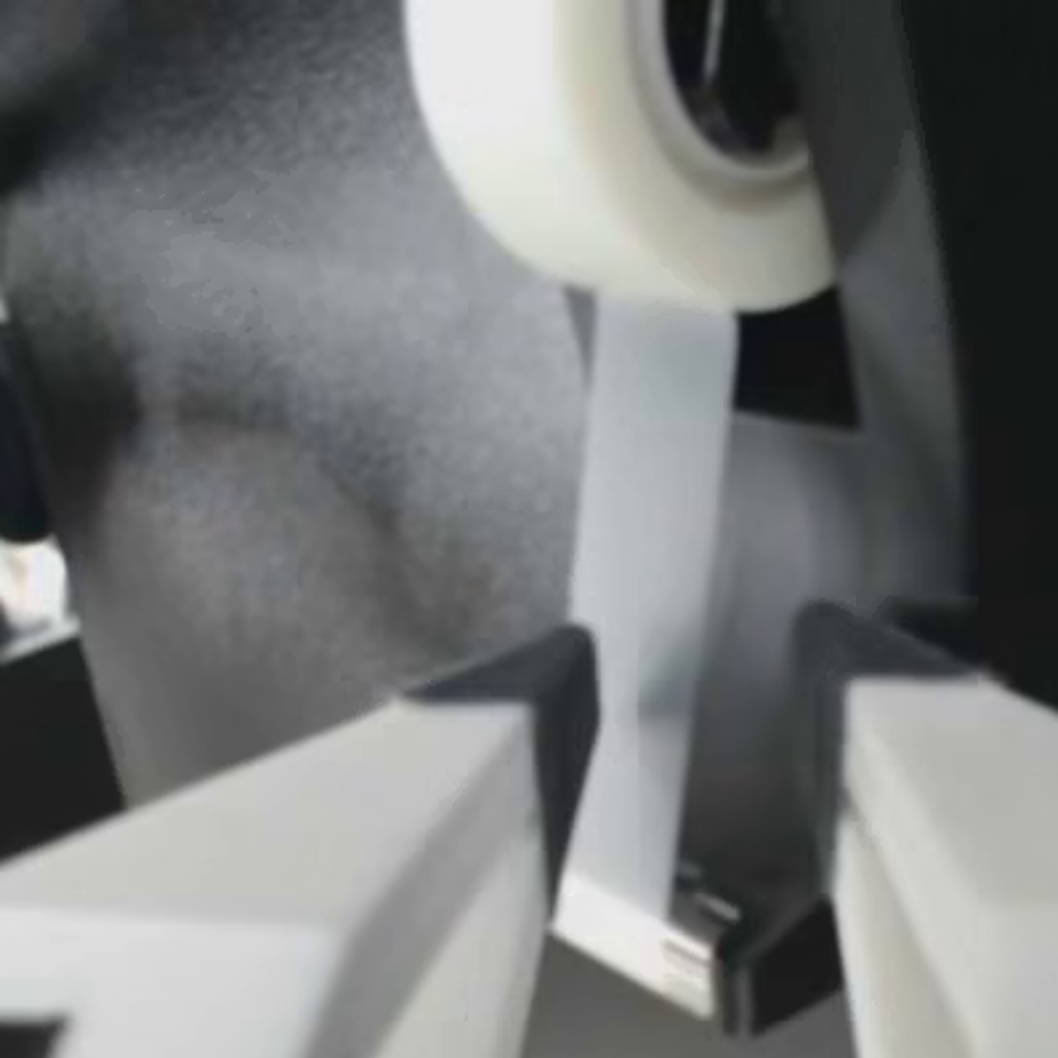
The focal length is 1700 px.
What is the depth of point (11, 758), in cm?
183.5
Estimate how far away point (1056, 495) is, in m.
0.16
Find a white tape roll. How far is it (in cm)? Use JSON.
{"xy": [583, 131], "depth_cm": 13.9}
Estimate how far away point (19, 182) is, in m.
0.36
